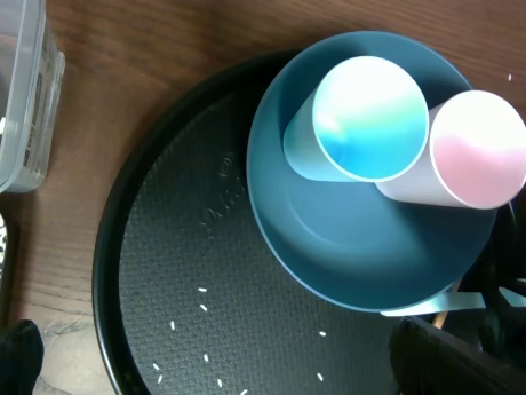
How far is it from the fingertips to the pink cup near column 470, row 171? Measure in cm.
22.1
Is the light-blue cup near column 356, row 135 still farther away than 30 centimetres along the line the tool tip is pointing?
no
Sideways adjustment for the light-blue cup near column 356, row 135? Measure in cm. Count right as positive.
+10.2
